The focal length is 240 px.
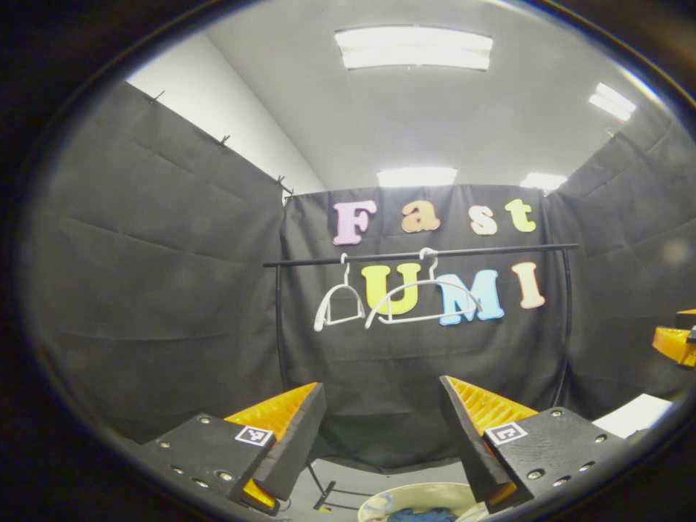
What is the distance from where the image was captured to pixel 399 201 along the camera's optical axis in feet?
4.52

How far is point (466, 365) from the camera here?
89.1 centimetres

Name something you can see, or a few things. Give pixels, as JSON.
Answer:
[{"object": "laundry hamper", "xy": [417, 496]}, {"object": "rail", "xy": [423, 254]}]

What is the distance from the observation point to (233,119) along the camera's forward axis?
1.36m

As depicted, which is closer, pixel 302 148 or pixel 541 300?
pixel 541 300

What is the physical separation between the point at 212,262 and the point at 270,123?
1.84 m

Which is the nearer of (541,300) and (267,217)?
(541,300)

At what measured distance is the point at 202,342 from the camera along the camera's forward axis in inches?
31.98

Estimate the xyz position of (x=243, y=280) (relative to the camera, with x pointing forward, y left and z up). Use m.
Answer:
(1.144, 0.556, -0.117)

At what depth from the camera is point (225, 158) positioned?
1083mm

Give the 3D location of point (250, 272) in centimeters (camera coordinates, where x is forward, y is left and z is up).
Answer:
(120.4, 54.2, -6.8)

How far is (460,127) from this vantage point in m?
1.87

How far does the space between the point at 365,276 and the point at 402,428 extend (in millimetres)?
980

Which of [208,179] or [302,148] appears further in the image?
[302,148]

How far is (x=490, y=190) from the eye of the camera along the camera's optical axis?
1157 mm

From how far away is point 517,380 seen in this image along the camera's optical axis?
78.0 centimetres

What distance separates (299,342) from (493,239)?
122.3 centimetres

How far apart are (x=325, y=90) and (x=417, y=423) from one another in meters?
2.96
